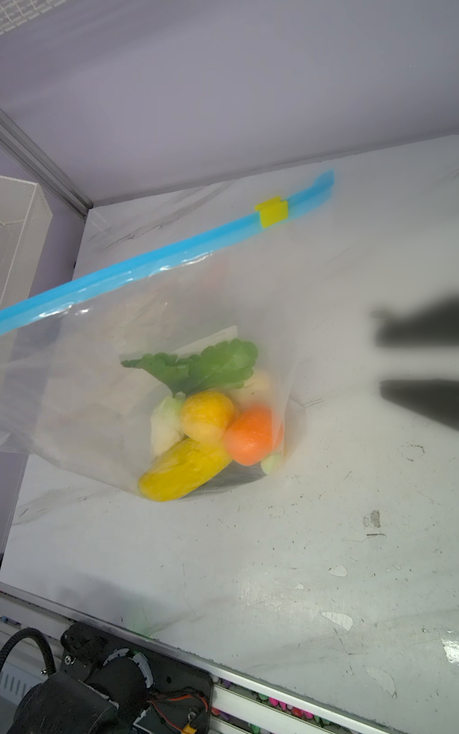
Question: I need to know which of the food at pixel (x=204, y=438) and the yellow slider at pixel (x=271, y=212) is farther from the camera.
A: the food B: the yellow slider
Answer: A

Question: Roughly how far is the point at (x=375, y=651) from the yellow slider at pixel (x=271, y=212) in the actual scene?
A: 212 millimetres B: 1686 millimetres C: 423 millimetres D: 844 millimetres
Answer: C

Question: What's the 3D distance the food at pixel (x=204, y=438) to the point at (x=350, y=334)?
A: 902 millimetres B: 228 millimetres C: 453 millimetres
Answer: B

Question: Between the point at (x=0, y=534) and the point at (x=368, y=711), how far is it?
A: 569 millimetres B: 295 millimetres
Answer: A

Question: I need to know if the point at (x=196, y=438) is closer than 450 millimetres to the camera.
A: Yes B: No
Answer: A

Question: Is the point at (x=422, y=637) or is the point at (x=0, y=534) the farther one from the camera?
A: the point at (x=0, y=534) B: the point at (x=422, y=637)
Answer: A

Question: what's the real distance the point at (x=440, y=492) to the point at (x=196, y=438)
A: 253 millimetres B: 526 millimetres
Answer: A

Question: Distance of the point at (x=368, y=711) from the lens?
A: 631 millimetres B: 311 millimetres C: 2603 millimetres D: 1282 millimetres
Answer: B

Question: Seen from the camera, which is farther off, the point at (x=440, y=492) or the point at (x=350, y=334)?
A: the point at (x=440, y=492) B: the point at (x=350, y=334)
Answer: B

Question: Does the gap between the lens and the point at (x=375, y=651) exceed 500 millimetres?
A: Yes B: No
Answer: B

